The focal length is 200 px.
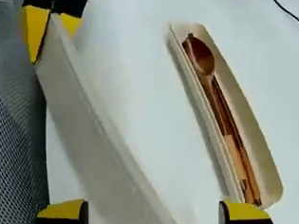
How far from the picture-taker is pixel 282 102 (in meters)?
0.24

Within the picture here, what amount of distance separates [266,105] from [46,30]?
0.856 feet

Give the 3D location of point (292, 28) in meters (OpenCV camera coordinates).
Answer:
(0.368, -0.215, 0.386)

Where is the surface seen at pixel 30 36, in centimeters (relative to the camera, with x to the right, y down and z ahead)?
(-9.3, -6.0, 12.9)

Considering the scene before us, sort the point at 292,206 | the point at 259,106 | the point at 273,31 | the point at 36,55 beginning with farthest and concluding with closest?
the point at 273,31 → the point at 259,106 → the point at 292,206 → the point at 36,55

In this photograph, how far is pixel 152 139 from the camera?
0.608ft

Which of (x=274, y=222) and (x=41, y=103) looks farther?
(x=41, y=103)

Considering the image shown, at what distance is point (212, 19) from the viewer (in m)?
0.31

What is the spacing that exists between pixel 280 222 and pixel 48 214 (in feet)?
0.71

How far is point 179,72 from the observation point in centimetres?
23.3

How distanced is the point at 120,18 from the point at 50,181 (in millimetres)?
239

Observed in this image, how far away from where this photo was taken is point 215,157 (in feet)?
0.60

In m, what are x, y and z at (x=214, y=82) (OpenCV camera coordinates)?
(0.073, -0.033, 0.217)

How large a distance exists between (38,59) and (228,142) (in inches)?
7.45

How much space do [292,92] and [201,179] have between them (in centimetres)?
21.7

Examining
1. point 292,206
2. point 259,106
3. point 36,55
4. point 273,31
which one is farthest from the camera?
point 273,31

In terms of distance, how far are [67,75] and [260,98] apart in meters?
0.23

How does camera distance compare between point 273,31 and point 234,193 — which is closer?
point 234,193

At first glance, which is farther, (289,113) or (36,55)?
(289,113)

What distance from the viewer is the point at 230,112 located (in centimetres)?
20.4

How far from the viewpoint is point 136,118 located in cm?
19.4

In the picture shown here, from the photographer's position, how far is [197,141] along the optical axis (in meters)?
0.19

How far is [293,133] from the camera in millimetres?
217
